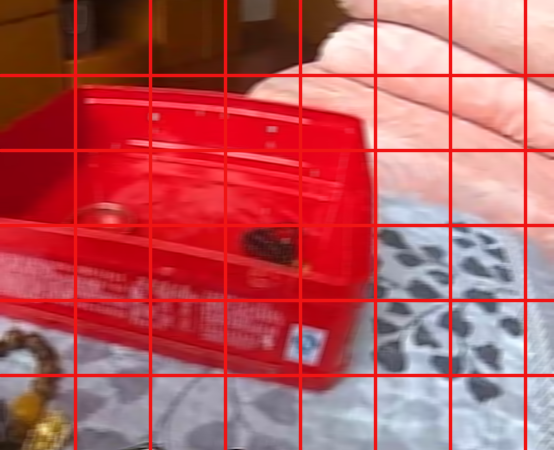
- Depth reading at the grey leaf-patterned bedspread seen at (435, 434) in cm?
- 21.1 cm.
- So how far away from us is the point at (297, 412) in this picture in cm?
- 21.2 cm.
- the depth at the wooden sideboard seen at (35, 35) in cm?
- 154.2 cm.
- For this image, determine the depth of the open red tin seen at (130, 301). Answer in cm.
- 21.1 cm.
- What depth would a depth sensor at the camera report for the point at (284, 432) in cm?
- 20.1 cm.
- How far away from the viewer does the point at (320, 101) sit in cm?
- 81.5 cm.
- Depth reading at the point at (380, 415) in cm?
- 21.7 cm.
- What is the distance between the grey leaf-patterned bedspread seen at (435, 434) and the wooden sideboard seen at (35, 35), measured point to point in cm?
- 182.1 cm.
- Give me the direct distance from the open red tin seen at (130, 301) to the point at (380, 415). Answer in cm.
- 13.2 cm.
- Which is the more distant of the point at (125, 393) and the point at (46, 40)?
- The point at (46, 40).
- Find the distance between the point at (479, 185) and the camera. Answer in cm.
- 68.0 cm.
